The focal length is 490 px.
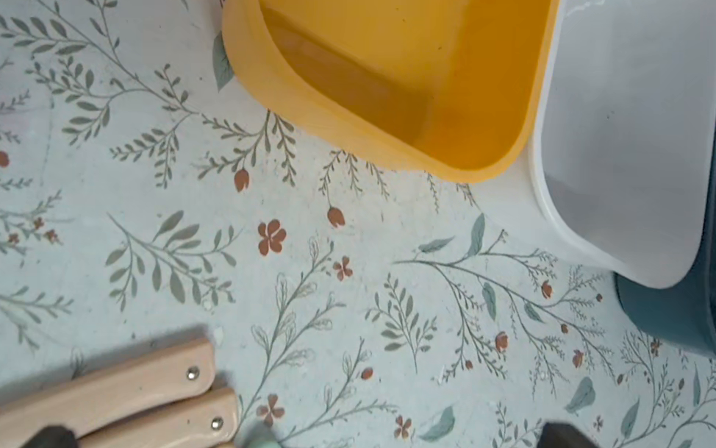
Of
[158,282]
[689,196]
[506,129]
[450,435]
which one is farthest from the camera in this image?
[689,196]

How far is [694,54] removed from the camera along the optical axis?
0.364 metres

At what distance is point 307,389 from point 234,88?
148 mm

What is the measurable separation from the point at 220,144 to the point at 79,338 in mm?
99

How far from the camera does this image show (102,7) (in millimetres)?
205

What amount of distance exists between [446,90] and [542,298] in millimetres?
148

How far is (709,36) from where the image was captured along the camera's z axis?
36.1 cm

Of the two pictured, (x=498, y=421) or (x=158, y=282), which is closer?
(x=158, y=282)

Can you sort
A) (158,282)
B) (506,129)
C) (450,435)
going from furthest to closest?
(450,435)
(506,129)
(158,282)

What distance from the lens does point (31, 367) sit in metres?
0.197

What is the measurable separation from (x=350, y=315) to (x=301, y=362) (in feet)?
0.114

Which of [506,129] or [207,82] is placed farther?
[506,129]

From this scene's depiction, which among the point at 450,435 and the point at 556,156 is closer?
the point at 450,435

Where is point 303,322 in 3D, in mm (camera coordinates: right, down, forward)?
(-30, 47, 260)

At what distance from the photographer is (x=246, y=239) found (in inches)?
9.51

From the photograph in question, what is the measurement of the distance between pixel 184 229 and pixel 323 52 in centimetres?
11.3

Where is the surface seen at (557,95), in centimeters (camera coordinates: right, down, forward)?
(13.7, -8.5, 35.0)

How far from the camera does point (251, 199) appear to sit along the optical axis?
0.791 ft

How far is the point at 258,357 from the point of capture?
24.8 cm

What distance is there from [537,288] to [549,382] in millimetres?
60

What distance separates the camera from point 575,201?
35.7 centimetres

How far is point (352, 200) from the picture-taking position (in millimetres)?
271

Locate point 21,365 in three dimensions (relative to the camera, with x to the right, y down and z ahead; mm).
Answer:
(-136, 53, 195)
